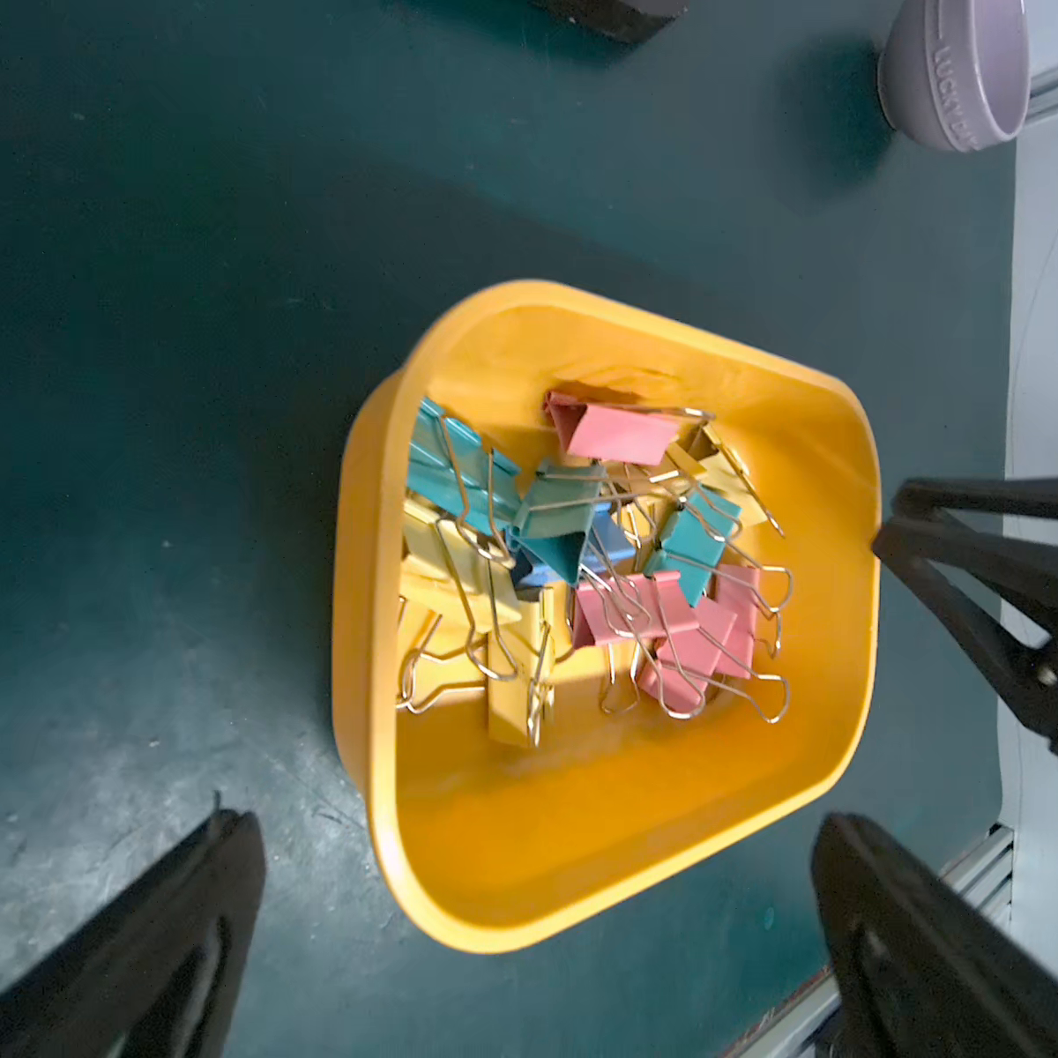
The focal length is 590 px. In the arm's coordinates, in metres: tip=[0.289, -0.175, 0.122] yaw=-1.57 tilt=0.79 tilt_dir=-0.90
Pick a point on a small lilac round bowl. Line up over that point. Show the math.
Small lilac round bowl: at (957, 53)
Where the gripper would land: (345, 705)
Offset right in the picture ≈ 0.336 m
Offset up in the picture ≈ 0.292 m
Picture right, in the arm's axes = (cos(yaw), sin(yaw)) = (cos(-1.57), sin(-1.57)) = (0.001, -1.000)
Picture up, in the arm's axes = (-sin(yaw), cos(yaw)) = (1.000, 0.001)
Move = offset right × picture right + offset up × picture up = 0.336 × (0.001, -1.000) + 0.292 × (1.000, 0.001) = (0.292, -0.336) m
New position = tip + move = (0.289, -0.175) + (0.292, -0.336) = (0.581, -0.511) m
Distance to move = √(0.292² + (-0.336)²) = 0.445 m
Lined up before the move (within 0.02 m)? 0.445 ≥ 0.02, so no
